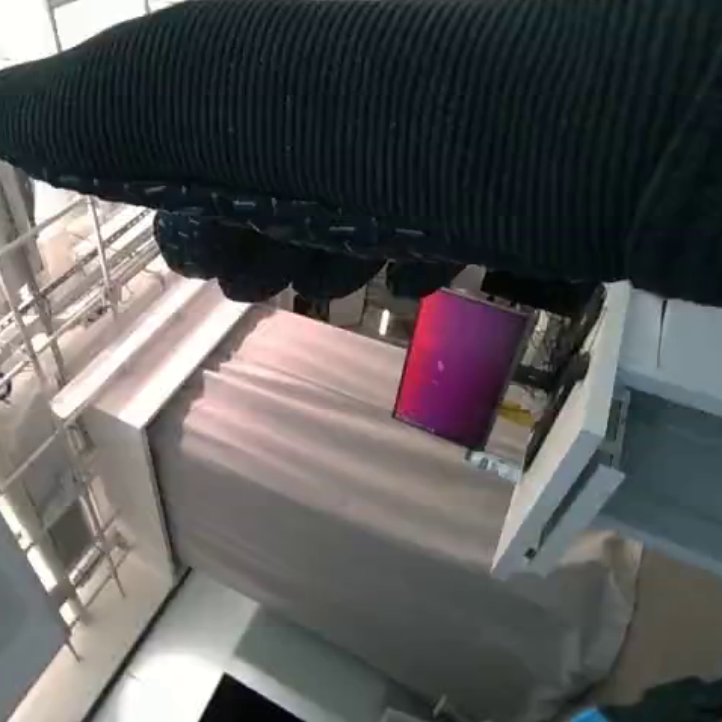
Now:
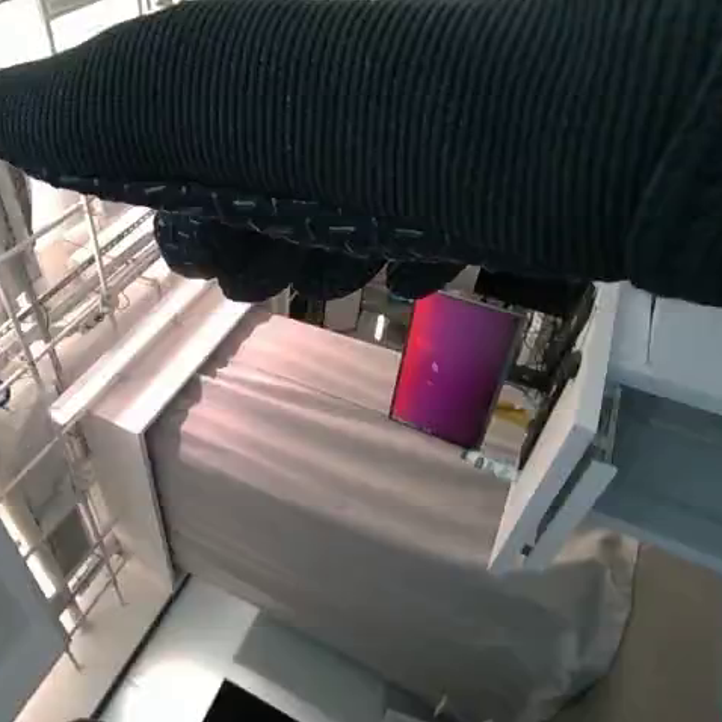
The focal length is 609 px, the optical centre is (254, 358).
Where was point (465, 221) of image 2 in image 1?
on the gripper
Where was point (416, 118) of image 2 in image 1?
on the gripper
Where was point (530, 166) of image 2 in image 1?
on the gripper
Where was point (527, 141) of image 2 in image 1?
on the gripper
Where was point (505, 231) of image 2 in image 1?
on the gripper
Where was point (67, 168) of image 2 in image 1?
on the gripper
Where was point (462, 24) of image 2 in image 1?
on the gripper
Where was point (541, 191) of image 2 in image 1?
on the gripper
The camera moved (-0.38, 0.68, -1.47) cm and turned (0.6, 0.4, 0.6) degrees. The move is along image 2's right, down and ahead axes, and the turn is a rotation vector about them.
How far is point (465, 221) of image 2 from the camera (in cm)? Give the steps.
In image 1: it moves with the camera, so can't triangulate
Depth: about 6.7 cm
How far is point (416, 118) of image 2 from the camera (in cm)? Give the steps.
In image 1: it moves with the camera, so can't triangulate
Depth: about 6.5 cm
